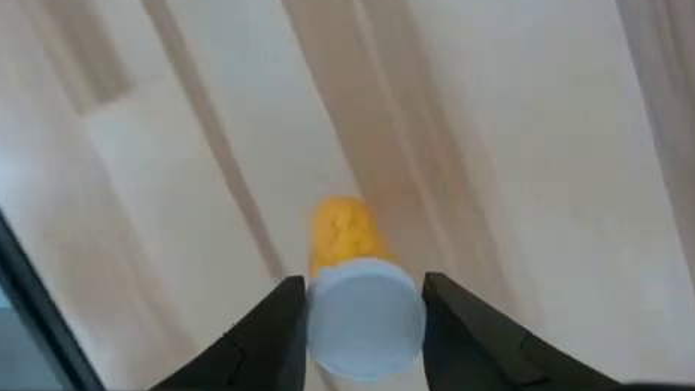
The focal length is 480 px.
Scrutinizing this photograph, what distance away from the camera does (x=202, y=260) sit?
185 millimetres

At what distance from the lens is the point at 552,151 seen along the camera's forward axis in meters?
0.157

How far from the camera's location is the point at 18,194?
18.6cm

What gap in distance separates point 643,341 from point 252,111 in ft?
0.514

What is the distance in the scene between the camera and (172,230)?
0.183m

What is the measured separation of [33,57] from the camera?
0.552ft

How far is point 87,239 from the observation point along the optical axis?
0.189 metres

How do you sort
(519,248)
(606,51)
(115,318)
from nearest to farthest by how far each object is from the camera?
(606,51)
(519,248)
(115,318)

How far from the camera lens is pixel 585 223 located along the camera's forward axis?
0.162m

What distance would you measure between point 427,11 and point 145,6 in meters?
0.092

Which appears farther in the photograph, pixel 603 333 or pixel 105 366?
pixel 105 366

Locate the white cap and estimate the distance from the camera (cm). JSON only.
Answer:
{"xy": [361, 315], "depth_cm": 10.2}

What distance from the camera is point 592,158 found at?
156 mm

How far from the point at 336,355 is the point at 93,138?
0.429 ft

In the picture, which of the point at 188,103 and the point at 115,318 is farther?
the point at 115,318

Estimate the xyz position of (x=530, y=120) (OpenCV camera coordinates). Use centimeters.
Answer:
(5.6, -2.3, 15.5)

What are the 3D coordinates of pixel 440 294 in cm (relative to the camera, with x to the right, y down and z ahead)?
(1.8, 1.9, 9.3)

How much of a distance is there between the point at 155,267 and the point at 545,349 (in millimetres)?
159
